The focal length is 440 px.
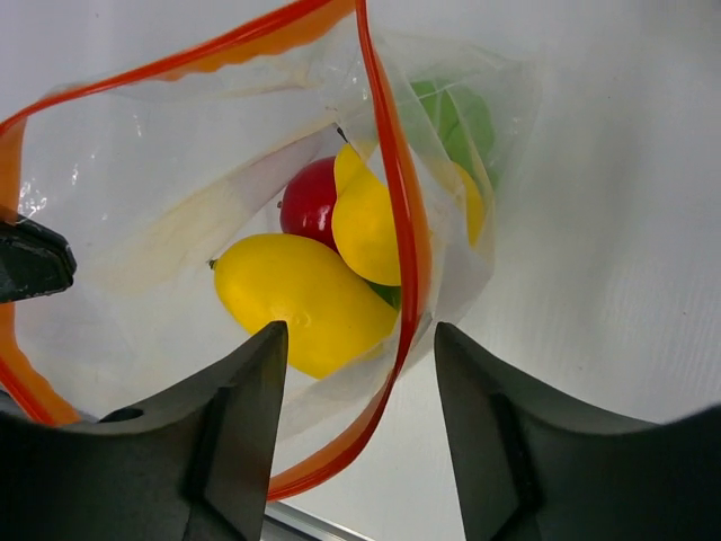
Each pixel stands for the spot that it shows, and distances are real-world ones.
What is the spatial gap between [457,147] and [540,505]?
26.0cm

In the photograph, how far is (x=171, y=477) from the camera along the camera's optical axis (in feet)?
0.20

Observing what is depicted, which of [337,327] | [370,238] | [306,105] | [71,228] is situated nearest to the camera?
[370,238]

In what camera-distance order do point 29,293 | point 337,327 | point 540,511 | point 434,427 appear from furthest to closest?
1. point 434,427
2. point 337,327
3. point 29,293
4. point 540,511

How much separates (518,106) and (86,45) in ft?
1.49

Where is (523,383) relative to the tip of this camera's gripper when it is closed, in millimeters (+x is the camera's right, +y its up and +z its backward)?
(35, -3, 58)

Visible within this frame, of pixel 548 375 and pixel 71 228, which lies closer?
pixel 548 375

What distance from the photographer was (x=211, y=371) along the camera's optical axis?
0.10 meters

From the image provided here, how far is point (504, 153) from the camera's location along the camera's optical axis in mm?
288

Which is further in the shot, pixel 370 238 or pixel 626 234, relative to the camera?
pixel 626 234

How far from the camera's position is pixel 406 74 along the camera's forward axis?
0.31 metres

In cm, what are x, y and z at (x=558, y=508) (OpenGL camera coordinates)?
(2.7, -3.2, -6.0)

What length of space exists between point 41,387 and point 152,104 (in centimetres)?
35.8

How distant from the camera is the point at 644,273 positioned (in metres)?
0.26

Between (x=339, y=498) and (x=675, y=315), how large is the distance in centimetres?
27.4

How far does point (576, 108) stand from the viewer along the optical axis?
0.881 ft

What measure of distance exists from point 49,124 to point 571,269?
0.56 m

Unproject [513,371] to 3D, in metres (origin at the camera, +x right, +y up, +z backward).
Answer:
(0.033, -0.022, -0.099)

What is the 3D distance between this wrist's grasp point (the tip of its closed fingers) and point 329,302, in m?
0.08

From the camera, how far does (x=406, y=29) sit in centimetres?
31.2

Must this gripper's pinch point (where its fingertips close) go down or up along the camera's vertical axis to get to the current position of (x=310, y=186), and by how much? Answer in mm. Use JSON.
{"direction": "up", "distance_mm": 73}

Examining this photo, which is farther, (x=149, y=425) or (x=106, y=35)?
(x=106, y=35)

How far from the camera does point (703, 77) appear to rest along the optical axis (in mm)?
241

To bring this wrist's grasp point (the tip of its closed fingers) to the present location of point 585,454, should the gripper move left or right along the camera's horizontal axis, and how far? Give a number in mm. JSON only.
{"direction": "right", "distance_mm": 27}

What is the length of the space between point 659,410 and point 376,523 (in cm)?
21.6

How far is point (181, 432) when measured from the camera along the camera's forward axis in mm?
66

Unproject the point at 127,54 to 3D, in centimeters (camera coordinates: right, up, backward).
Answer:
(-23.7, 22.0, -43.5)
